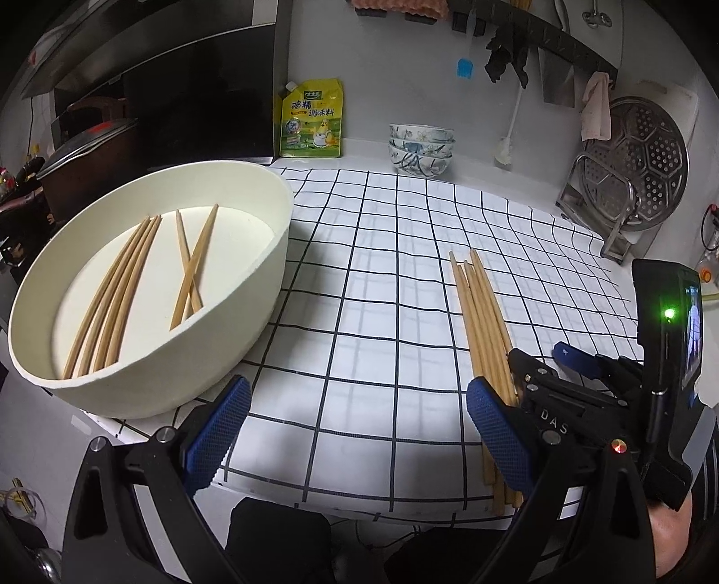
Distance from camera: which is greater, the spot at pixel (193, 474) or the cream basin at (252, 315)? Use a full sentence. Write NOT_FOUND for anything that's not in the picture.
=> Out of the spot at pixel (193, 474) and the cream basin at (252, 315), the one further from the camera is the cream basin at (252, 315).
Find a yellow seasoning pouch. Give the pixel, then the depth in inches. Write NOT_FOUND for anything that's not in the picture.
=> (312, 121), 18.7 in
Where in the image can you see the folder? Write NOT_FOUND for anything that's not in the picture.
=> NOT_FOUND
